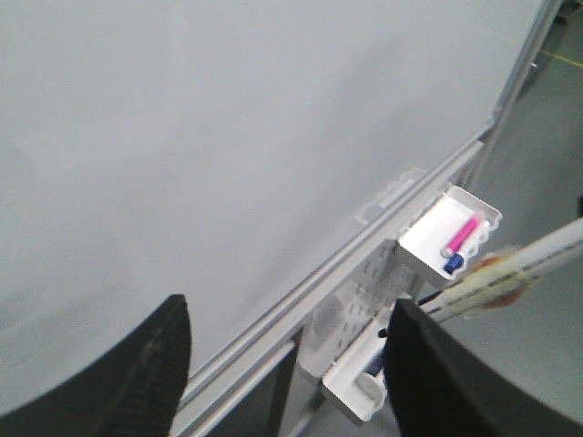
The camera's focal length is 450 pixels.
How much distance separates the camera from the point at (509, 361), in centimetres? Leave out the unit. 132
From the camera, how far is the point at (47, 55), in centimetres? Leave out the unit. 12
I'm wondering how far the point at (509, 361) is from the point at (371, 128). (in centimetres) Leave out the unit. 127
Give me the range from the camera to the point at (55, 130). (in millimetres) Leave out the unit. 135
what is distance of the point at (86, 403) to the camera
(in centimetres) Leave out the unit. 7
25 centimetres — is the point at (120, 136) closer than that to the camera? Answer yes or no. yes
